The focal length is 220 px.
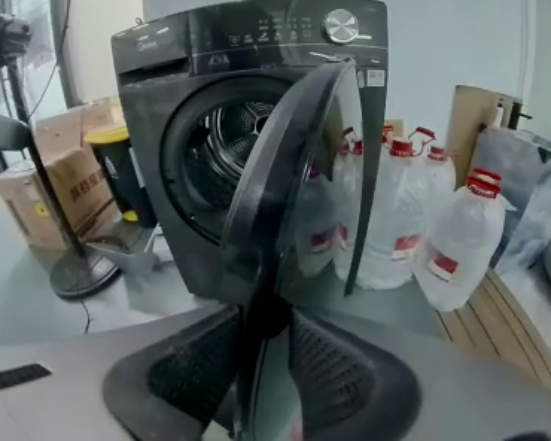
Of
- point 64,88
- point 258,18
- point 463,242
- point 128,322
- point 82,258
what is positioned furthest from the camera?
point 64,88

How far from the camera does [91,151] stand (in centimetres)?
111.6

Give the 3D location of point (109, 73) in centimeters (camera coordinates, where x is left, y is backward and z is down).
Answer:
(126.7, -124.5, -108.1)

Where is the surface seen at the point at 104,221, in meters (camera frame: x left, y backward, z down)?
(1.143, -1.303, 0.034)

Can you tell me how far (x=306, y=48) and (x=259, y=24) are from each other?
98 millimetres

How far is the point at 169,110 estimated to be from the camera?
1.405 ft

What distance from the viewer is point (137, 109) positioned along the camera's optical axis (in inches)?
16.94

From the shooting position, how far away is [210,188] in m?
0.67

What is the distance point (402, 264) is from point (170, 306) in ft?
2.92

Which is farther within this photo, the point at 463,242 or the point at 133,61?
the point at 463,242

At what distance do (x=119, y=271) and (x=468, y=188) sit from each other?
1.46 meters

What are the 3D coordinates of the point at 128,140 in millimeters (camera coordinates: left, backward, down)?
(704, -915, -367)

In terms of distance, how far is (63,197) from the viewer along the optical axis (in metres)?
0.95

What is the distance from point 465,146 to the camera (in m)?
1.17

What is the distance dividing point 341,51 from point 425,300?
2.904 feet

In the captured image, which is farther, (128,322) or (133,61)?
(128,322)

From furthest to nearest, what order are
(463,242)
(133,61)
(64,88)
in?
1. (64,88)
2. (463,242)
3. (133,61)

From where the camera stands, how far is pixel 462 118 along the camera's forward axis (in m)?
1.09

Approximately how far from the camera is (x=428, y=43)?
2.892ft

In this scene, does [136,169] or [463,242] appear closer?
[463,242]

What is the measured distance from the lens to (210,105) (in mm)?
425

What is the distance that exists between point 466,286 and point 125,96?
1.25 meters

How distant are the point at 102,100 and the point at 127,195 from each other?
0.70m
